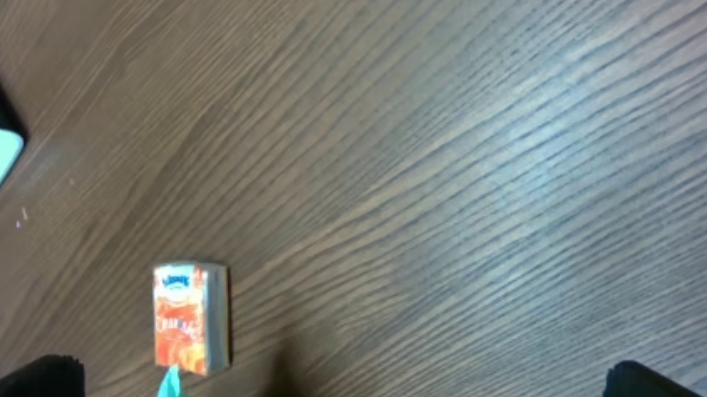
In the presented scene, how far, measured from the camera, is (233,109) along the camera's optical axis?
38.9 centimetres

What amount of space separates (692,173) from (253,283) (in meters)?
0.275

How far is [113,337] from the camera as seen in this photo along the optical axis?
18.25 inches

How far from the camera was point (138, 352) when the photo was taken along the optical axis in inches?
17.70

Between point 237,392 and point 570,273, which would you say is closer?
point 570,273

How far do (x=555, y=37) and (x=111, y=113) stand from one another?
351mm

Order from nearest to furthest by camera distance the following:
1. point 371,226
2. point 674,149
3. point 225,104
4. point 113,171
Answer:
point 674,149, point 371,226, point 225,104, point 113,171

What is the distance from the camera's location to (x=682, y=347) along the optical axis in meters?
0.265

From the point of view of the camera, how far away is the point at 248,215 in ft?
1.270

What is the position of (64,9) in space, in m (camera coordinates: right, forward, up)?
(-0.258, 0.473, 0.169)

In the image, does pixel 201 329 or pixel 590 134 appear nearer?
pixel 590 134

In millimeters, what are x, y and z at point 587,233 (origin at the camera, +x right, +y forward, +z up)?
(121, 283, -18)

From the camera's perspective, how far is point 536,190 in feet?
0.962

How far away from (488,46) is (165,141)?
257mm

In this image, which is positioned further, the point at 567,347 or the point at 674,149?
the point at 567,347

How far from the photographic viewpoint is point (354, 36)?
340 mm

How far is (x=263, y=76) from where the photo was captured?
37.4 cm

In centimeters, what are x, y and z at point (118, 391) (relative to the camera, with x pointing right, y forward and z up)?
(-20.2, 46.5, -16.5)

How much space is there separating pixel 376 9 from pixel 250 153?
0.131 metres

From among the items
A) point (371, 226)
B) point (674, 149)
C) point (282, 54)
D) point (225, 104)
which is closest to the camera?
point (674, 149)

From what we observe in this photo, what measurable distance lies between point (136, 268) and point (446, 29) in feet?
1.017

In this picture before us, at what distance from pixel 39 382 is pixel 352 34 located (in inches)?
11.55

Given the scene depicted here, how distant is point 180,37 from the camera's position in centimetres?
41.0
